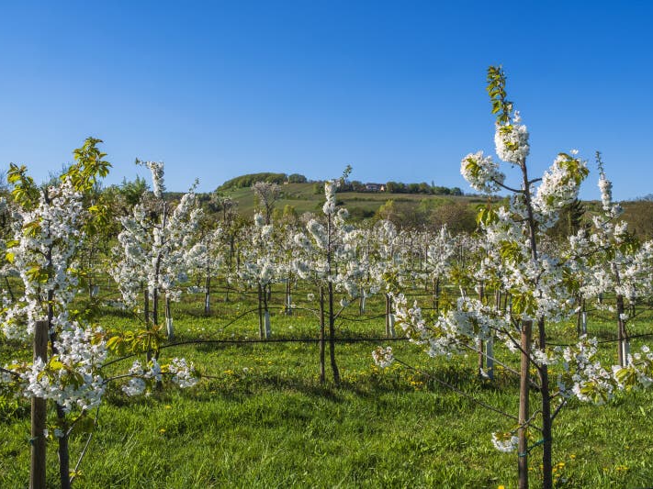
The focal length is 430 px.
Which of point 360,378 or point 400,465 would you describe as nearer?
point 400,465

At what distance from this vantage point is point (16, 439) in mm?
6178

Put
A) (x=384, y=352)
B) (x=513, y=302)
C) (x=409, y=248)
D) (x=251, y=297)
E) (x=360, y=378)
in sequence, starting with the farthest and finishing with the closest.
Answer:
(x=409, y=248) > (x=251, y=297) > (x=360, y=378) > (x=384, y=352) > (x=513, y=302)

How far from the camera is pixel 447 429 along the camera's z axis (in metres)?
7.09

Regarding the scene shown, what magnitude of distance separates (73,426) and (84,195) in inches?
80.2

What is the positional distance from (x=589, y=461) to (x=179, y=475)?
568 centimetres

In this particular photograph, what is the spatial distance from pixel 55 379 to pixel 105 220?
1.37m

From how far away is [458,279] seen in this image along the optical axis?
427cm

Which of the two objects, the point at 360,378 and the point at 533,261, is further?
the point at 360,378

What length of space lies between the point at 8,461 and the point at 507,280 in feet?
21.7

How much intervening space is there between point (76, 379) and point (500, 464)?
18.4 ft

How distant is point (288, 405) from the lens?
7778mm

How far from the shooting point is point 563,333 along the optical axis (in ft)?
54.3

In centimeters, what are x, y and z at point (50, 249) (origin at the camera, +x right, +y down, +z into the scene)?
(-230, 4, 355)

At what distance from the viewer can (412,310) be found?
452 cm

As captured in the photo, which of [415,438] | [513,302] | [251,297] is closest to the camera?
[513,302]

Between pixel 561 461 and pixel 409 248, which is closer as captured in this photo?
pixel 561 461

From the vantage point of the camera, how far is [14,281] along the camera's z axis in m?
28.8

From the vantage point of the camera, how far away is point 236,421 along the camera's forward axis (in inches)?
281

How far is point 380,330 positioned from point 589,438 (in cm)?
1007

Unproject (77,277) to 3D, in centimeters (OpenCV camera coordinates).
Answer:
(-205, 27, 351)

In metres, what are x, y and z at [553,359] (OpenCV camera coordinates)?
(2.04, 1.03, 3.82)

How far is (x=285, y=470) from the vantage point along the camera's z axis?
5.59 metres
